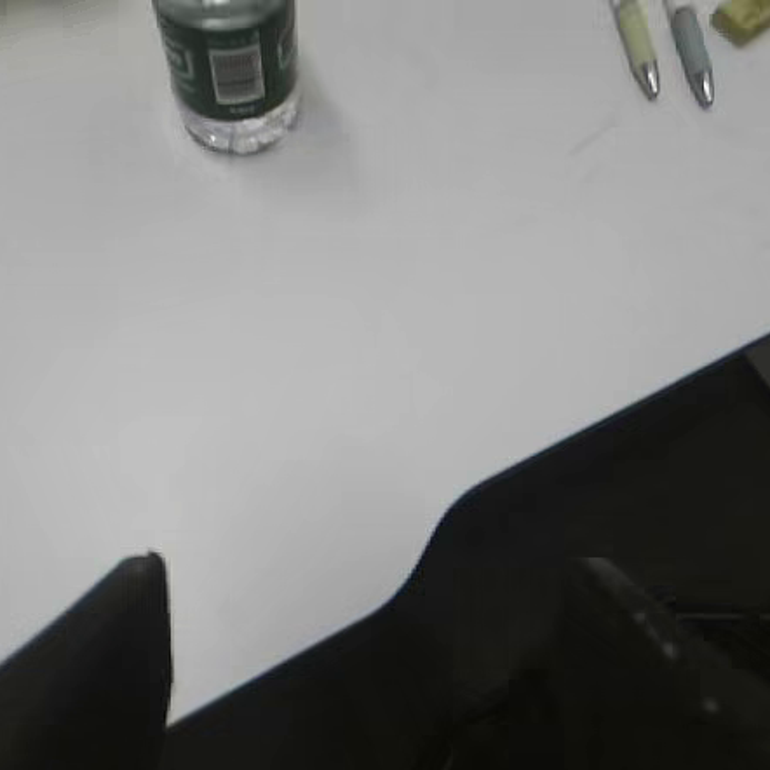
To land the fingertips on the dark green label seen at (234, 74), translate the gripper 4.8 centimetres left, 6.9 centimetres up and 27.3 centimetres forward.
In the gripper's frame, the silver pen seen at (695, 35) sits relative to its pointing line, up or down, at 8.4 centimetres up.
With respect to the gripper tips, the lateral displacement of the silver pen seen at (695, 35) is 16.7 centimetres right.
